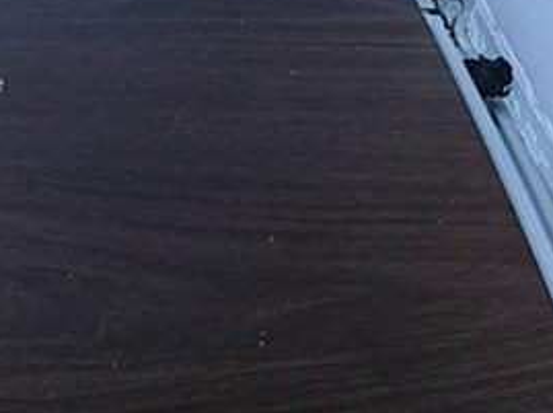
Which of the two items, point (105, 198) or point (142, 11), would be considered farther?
point (142, 11)

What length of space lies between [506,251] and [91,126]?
17.6 centimetres

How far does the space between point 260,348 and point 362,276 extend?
49 mm

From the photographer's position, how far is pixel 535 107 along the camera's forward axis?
1.229 ft

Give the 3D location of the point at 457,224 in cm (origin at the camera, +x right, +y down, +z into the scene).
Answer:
(7.2, 0.8, 27.4)

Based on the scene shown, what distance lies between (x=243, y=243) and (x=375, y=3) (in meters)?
0.20

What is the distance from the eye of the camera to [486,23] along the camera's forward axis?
1.367 ft

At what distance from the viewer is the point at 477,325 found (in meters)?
0.24

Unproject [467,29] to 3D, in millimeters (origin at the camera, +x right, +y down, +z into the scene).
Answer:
(120, -108, 414)

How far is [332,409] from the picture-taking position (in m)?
0.21

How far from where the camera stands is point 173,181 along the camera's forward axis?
26.6cm

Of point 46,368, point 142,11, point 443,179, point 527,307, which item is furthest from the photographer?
point 142,11

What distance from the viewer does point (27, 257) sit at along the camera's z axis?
0.23 metres

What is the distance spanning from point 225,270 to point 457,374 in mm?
87

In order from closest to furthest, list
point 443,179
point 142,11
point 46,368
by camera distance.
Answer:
point 46,368 → point 443,179 → point 142,11

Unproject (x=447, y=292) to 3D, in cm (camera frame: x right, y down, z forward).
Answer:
(6.2, 3.2, 25.0)

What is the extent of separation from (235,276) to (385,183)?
0.08 m

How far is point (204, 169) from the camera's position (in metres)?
0.27

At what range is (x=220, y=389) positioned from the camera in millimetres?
211

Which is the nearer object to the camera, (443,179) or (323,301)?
(323,301)

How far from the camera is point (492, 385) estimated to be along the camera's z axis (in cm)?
22.5

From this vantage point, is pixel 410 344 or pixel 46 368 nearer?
pixel 46 368

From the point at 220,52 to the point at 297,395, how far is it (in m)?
0.18
